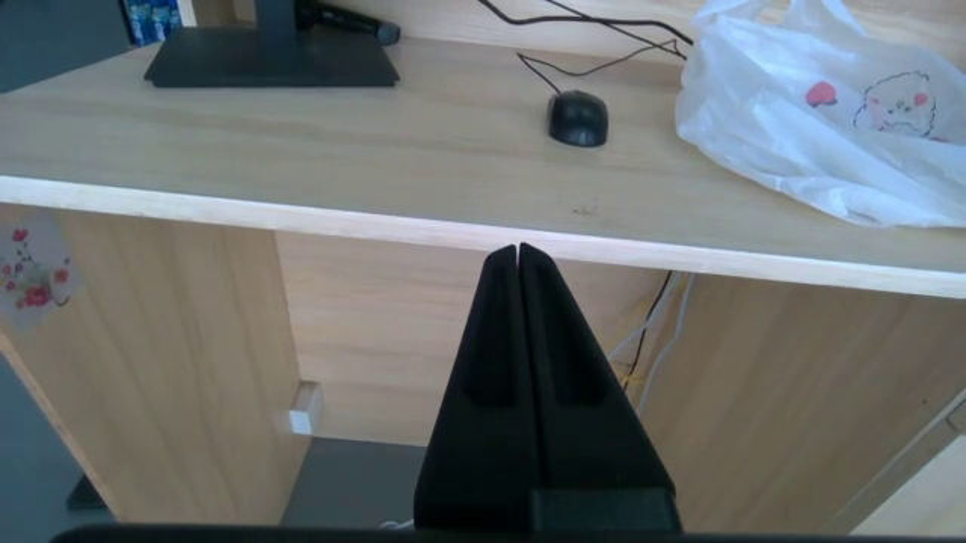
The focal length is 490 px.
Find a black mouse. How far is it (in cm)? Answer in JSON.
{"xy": [575, 110], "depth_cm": 42.2}
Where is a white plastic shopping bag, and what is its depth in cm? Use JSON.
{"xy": [820, 150], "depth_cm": 34.7}
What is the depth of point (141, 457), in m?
0.573
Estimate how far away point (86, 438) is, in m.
0.489
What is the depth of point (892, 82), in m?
0.483
